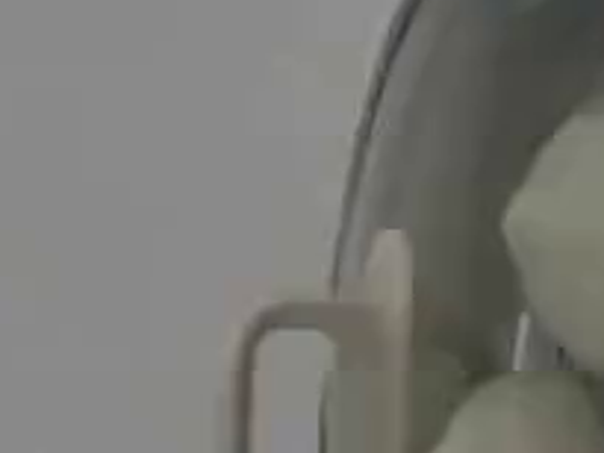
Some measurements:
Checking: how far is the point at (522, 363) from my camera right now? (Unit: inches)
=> Approx. 14 in.
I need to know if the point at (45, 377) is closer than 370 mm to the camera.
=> No.
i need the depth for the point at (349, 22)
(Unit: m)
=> Approx. 0.54 m.
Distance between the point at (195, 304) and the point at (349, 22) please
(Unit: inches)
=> Approx. 7 in.
